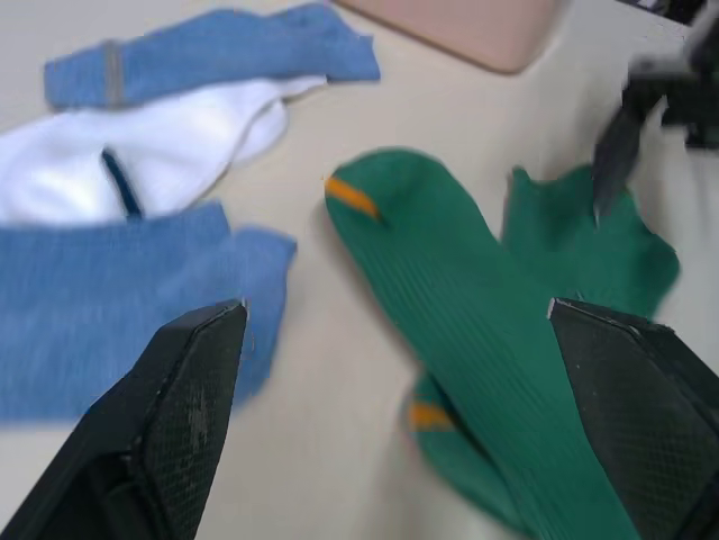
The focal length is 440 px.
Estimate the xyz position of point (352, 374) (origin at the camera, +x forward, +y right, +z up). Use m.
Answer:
(0.167, -0.003, -0.039)

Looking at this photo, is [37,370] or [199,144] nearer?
[37,370]

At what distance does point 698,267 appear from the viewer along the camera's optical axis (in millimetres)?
250

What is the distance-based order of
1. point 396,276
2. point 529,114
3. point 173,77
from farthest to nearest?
point 529,114 > point 173,77 > point 396,276

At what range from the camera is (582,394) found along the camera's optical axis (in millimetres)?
88

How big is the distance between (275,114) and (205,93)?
0.133ft

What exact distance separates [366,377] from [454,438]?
0.123 feet

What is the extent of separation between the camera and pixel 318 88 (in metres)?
0.294

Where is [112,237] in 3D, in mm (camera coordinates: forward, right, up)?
(173, -97, 13)

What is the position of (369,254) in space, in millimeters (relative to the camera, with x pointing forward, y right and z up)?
(192, 4, 7)

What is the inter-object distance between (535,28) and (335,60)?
0.158m

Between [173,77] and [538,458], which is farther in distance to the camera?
[173,77]

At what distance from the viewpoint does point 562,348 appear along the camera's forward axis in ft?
0.319

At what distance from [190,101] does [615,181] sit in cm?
22.8

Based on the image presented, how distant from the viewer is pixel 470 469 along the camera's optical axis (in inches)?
5.74

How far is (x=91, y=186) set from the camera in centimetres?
18.4

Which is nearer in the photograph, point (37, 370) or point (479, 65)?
point (37, 370)

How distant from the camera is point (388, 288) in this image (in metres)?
0.186

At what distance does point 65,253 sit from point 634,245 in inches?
10.56

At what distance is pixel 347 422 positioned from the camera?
0.155 metres

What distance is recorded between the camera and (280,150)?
0.802 ft

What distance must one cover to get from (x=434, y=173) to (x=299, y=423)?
13.9 centimetres

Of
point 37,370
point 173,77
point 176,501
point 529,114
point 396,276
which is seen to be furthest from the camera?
point 529,114
